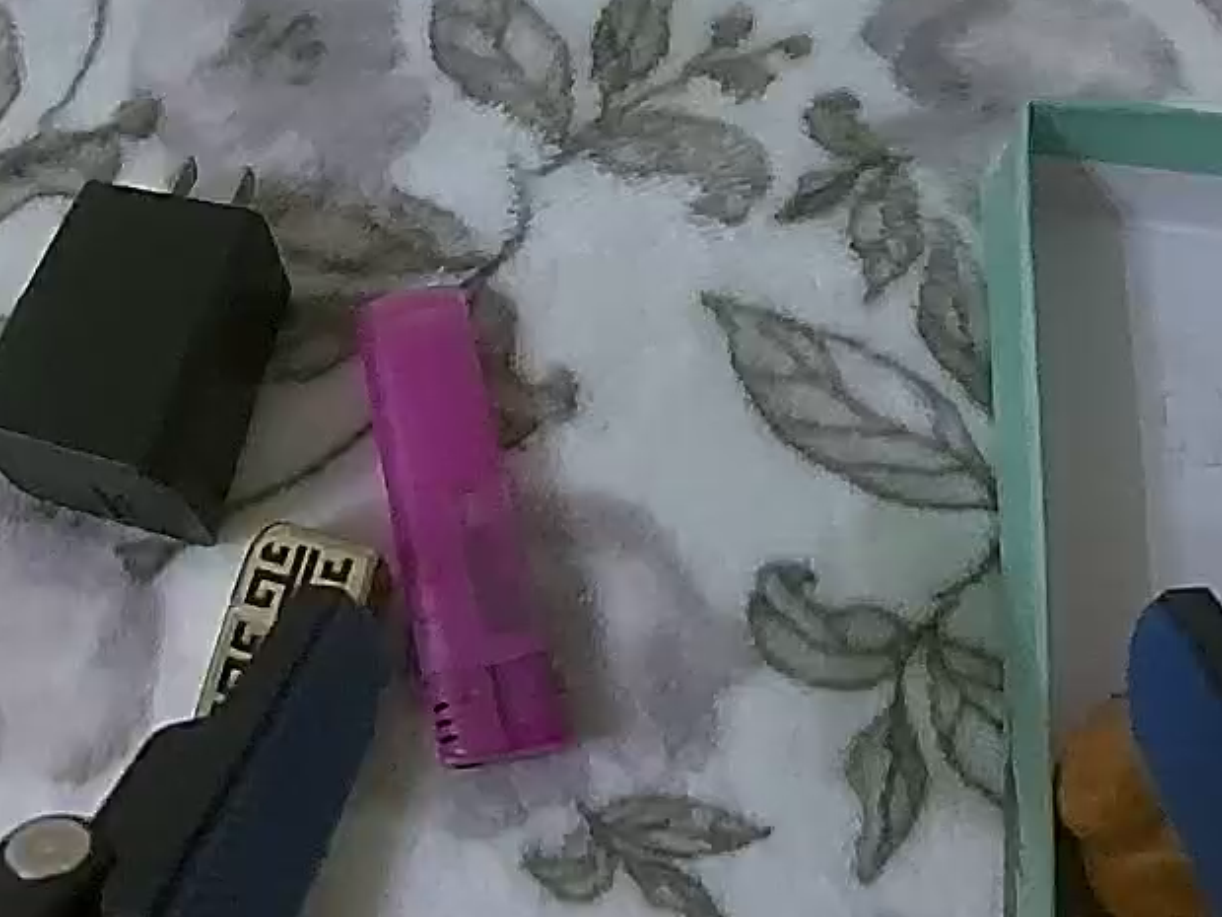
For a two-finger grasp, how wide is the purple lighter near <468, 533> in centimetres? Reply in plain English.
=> The true width of the purple lighter near <468, 533> is 2.0 cm.
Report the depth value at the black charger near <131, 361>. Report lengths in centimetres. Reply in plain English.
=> The camera sees the black charger near <131, 361> at a depth of 16.8 cm.
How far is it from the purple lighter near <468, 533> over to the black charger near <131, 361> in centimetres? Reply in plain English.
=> The distance separating the purple lighter near <468, 533> and the black charger near <131, 361> is roughly 5.9 cm.
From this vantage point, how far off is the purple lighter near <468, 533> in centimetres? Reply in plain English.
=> The depth of the purple lighter near <468, 533> is 18.0 cm.
